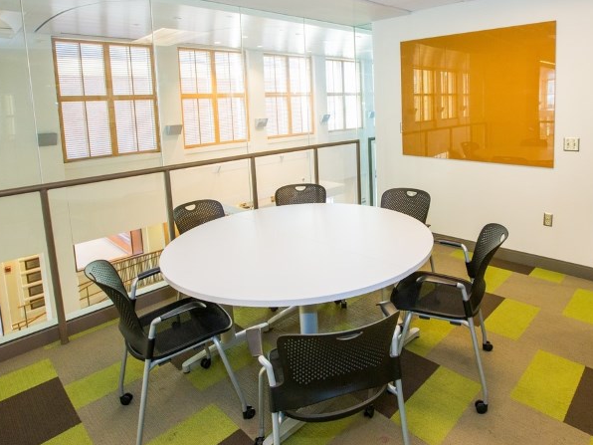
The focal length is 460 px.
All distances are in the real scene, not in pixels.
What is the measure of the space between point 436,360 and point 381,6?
11.5ft

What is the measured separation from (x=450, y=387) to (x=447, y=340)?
53 cm

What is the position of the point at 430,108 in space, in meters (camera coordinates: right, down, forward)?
(1.47, -1.25, 4.89)

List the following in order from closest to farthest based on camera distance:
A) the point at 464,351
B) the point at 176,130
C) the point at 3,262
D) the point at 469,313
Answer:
the point at 469,313
the point at 464,351
the point at 3,262
the point at 176,130

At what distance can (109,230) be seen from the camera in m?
4.17

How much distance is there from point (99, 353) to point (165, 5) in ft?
9.69

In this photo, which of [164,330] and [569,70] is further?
[569,70]

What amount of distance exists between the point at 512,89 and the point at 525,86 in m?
0.12

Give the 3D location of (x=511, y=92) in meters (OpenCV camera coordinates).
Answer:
(2.06, -1.24, 4.20)

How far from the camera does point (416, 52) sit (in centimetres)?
492

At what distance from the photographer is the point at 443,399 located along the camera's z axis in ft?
8.16

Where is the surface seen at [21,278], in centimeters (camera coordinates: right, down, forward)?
(-239, 49, 424)

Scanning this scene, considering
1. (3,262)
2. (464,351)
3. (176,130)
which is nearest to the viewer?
(464,351)

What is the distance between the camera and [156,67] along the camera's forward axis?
4.25m

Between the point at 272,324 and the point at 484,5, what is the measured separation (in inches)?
140

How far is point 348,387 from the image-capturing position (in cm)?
177

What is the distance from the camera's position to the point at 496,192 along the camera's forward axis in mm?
4528

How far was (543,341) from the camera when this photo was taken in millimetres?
2989

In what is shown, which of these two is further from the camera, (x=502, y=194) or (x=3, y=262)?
(x=502, y=194)

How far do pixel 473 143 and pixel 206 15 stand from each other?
9.64ft

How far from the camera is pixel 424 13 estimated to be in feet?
15.6

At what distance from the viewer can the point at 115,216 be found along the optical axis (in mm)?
4123
